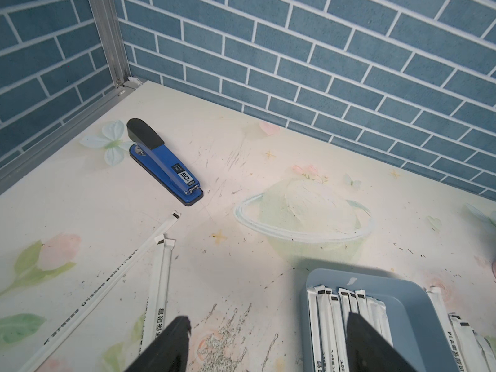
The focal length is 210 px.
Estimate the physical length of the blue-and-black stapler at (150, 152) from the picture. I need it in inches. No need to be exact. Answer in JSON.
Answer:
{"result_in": 6}
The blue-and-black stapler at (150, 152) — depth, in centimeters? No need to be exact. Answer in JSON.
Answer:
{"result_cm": 32}
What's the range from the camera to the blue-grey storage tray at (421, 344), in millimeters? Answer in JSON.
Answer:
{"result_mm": 283}
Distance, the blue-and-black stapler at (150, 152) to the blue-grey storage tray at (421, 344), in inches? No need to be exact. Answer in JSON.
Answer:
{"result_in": 18}
